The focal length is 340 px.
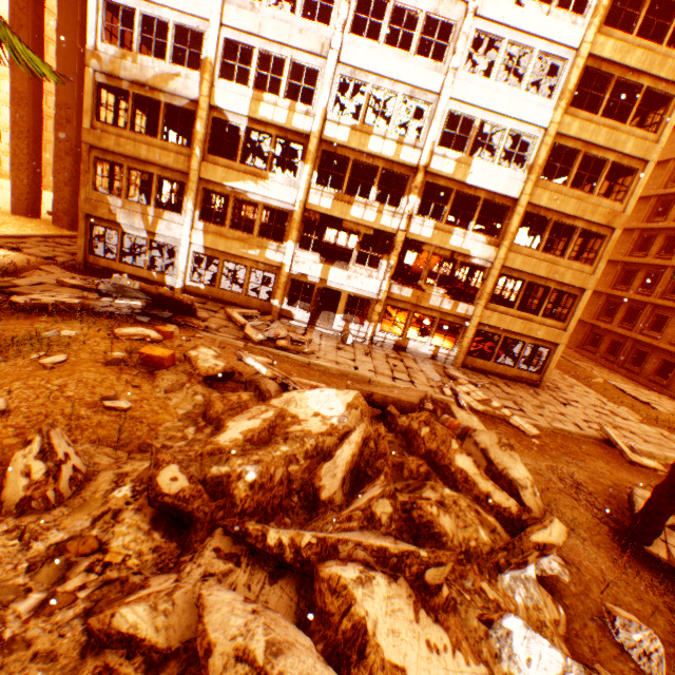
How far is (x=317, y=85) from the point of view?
1466 centimetres

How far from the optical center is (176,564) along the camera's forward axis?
3.54m

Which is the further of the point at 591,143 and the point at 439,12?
the point at 591,143

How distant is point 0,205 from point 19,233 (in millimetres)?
10707

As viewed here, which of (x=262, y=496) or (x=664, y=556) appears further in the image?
(x=664, y=556)

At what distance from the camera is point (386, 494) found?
382 cm

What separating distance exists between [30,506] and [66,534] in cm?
67

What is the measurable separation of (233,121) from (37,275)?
36.2 ft

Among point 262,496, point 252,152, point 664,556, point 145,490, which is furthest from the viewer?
point 252,152

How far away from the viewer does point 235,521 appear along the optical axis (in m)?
3.26

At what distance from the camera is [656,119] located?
32344mm

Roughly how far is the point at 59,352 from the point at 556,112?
2008 cm

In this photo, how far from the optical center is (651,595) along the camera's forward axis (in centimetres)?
643

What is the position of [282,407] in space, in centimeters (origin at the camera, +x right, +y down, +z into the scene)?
(-109, 138, 662)

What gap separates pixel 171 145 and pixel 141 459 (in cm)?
1555

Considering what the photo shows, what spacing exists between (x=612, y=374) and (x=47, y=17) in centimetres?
7448

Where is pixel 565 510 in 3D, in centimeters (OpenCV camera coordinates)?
(548, 416, 810)

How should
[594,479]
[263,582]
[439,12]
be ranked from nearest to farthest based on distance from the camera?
[263,582] < [594,479] < [439,12]

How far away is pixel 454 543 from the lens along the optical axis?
4.35m

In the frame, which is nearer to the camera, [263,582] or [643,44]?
[263,582]

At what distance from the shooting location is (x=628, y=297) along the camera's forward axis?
29938mm

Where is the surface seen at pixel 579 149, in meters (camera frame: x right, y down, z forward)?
(10.95, -8.52, 15.27)

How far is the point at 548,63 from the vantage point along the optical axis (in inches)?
567
